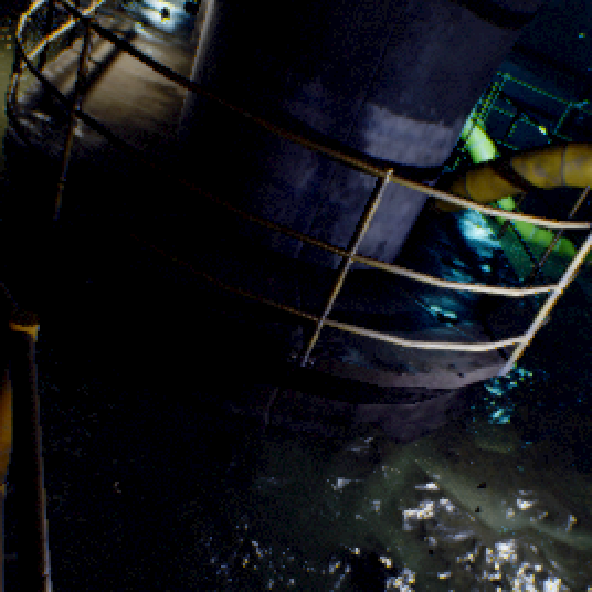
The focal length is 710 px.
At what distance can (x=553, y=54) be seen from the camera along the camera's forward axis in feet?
43.9

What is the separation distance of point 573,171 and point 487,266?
4.01ft

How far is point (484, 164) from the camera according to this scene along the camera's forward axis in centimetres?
738

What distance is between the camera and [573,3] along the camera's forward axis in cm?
1285

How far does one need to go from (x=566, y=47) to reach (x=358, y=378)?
35.7 ft

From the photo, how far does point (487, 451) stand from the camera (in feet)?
18.8

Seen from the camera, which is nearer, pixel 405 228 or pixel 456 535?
pixel 456 535

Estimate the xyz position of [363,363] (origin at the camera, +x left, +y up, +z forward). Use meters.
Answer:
(-0.45, -0.47, 4.65)

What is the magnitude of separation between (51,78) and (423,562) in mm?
5794

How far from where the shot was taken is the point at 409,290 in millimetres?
6050

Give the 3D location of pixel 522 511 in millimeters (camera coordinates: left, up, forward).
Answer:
(-1727, -1660, 5193)

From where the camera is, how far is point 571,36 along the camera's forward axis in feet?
43.4

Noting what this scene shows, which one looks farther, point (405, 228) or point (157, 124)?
point (157, 124)

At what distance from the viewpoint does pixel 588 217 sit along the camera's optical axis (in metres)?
13.6

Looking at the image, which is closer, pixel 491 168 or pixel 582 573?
pixel 582 573

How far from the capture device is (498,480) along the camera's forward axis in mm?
5383

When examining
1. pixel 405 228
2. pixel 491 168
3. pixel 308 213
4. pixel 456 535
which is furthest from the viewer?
pixel 491 168

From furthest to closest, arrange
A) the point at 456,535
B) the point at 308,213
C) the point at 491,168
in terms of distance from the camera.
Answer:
the point at 491,168, the point at 308,213, the point at 456,535

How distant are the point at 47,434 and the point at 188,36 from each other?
865 cm

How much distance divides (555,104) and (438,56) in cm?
973

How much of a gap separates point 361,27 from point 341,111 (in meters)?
0.54

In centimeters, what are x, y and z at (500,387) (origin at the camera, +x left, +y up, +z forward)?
(-199, -93, 680)

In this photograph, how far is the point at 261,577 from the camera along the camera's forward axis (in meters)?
3.84
